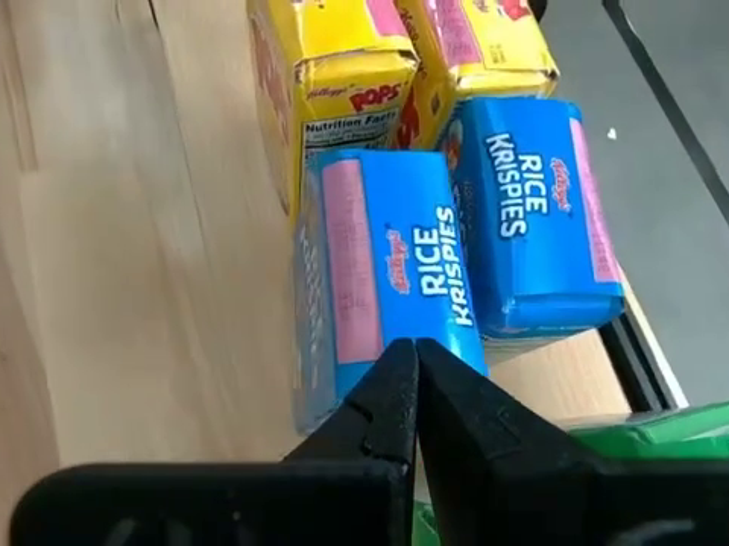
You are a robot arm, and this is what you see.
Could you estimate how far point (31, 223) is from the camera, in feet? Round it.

1 foot.

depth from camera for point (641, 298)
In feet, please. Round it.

Estimated at 5 feet.

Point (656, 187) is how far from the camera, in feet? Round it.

5 feet.

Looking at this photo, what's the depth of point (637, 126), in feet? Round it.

Roughly 5 feet from the viewpoint.

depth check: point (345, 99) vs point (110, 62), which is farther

Point (110, 62) is the more distant one.

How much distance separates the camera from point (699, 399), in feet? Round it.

Maybe 4 feet.

